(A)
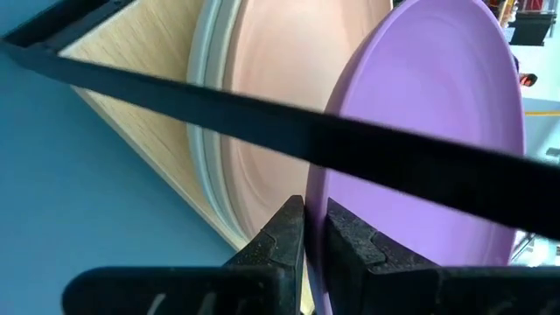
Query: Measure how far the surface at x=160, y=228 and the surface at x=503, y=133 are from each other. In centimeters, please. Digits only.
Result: 23.2
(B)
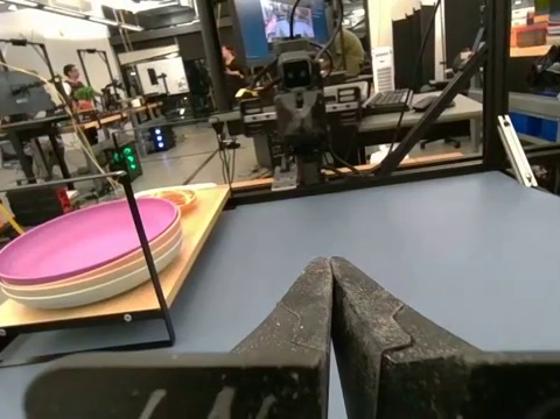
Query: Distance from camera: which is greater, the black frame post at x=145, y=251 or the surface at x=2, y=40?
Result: surface at x=2, y=40
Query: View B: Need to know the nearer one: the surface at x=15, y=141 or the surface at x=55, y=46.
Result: surface at x=15, y=141
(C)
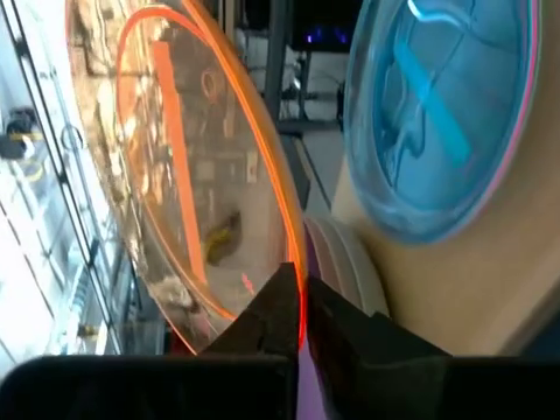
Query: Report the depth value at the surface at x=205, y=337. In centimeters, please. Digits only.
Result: 17.4
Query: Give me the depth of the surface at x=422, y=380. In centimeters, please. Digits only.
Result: 4.1
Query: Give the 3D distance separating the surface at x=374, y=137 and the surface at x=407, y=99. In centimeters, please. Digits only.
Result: 3.8
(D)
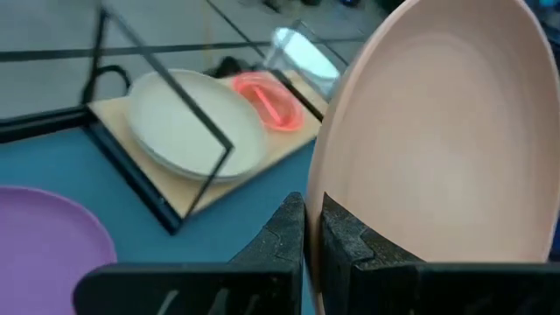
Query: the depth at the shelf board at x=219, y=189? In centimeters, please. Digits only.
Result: 38.1
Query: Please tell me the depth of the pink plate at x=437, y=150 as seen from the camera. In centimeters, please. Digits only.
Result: 16.0
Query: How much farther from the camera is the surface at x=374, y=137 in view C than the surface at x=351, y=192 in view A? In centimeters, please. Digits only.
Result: 12.6
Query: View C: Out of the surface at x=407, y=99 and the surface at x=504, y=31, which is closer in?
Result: surface at x=504, y=31
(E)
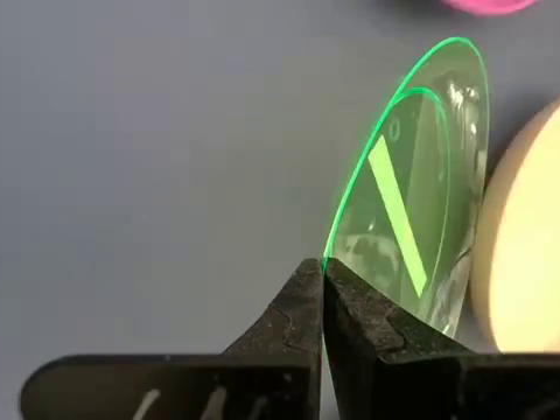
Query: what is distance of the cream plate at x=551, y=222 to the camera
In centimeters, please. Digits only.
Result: 28.6
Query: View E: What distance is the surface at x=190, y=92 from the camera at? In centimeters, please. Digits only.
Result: 14.3
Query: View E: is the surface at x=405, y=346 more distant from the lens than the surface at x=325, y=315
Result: no
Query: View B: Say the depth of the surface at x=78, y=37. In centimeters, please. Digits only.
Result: 459.0
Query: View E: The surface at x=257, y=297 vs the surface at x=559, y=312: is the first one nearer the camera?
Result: yes
